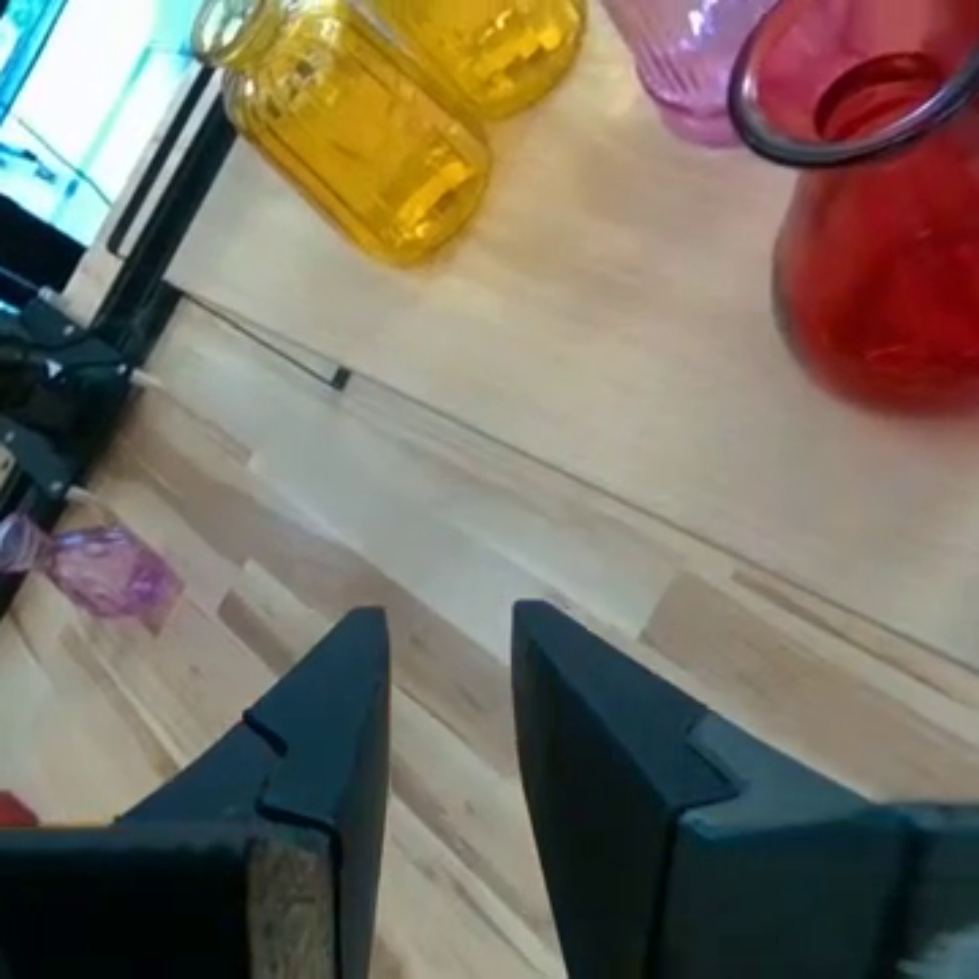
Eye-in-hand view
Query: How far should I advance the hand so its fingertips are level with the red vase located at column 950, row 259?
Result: ~0.077 m
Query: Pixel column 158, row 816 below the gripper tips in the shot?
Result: yes
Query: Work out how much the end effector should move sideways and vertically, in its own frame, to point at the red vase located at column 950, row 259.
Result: right by 0.101 m / up by 0.038 m
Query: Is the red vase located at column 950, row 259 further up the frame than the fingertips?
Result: yes
